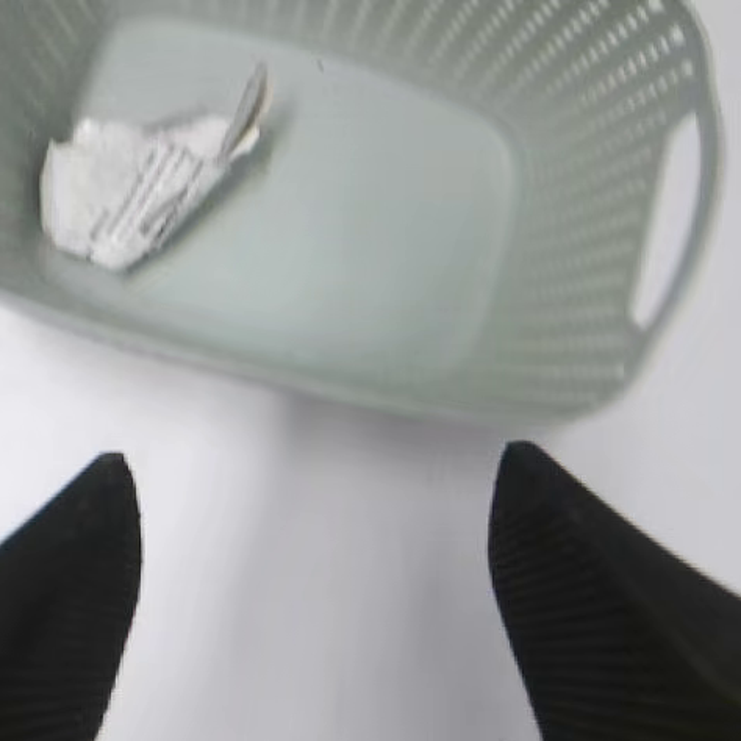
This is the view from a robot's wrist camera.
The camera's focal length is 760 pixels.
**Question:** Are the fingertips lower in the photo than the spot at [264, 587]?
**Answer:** no

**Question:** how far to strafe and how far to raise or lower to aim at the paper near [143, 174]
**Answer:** left by 5.8 centimetres, up by 1.7 centimetres

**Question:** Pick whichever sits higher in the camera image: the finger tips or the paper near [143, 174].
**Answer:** the paper near [143, 174]

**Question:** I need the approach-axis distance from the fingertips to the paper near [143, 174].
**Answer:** 17.0 centimetres

